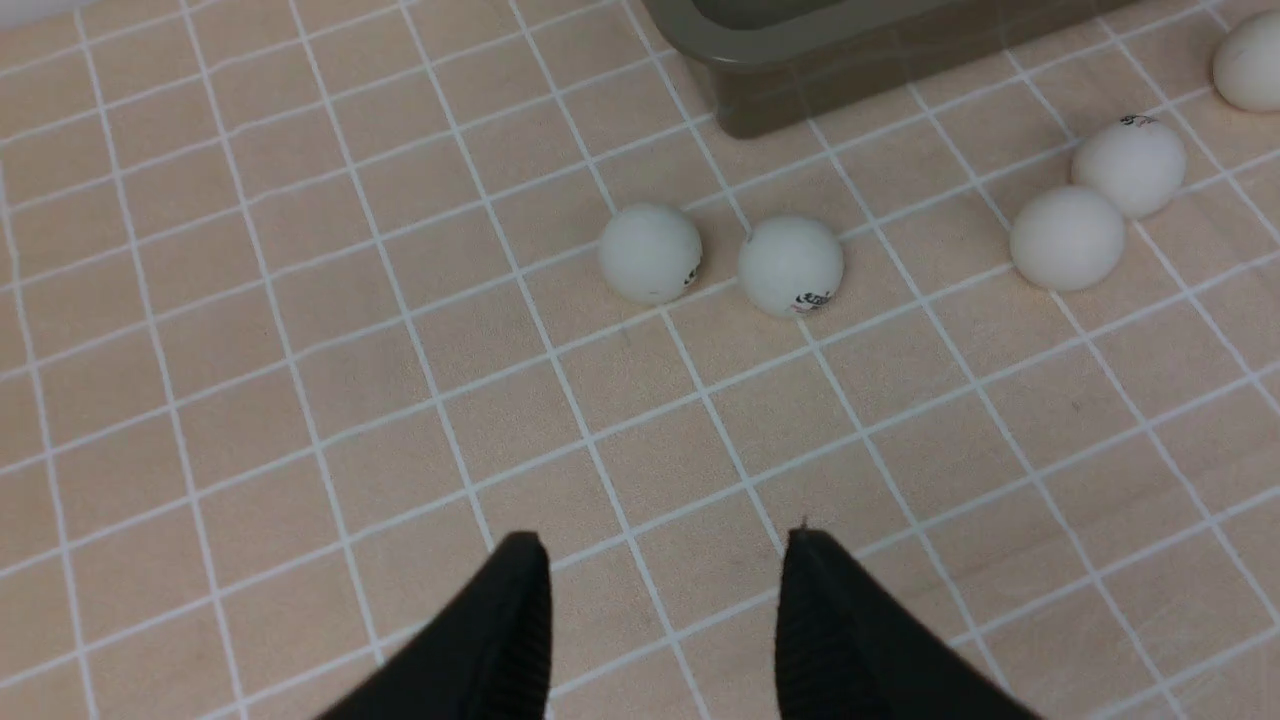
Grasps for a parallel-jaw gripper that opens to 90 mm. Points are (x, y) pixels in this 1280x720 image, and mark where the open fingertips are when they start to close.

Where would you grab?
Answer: [[660, 200], [660, 350]]

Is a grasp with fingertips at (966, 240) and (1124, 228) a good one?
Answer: Yes

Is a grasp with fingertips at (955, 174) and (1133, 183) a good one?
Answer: No

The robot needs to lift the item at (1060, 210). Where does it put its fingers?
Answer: [[983, 217], [1122, 302]]

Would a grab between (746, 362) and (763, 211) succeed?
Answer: Yes

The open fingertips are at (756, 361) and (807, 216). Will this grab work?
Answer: Yes

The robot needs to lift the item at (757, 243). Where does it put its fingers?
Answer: [[723, 266], [850, 297]]

